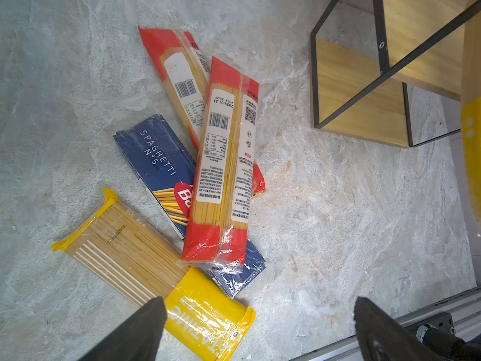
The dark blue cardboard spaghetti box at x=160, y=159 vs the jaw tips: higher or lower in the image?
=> In the image, the dark blue cardboard spaghetti box at x=160, y=159 appears higher than the jaw tips.
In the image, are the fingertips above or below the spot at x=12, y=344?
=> In the image, the fingertips are above the spot at x=12, y=344.
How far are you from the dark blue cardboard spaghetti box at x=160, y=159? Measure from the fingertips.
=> About 249 millimeters straight-line.
